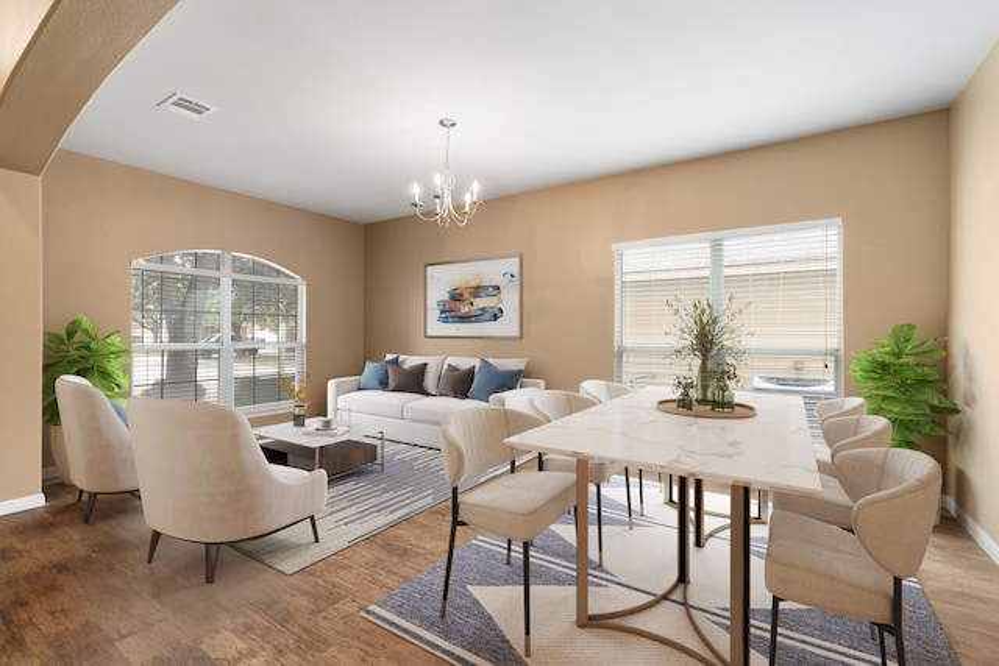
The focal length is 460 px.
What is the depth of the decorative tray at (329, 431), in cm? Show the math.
Opposite edges: (304, 432), (349, 431)
Actual size ≈ 36.4 cm
Size in the image = √((349 - 304)² + (432 - 431)²) = 45 px
Distance = focal length · actual size / size in the image = 460 · 36.4 / 45 = 372.1 cm
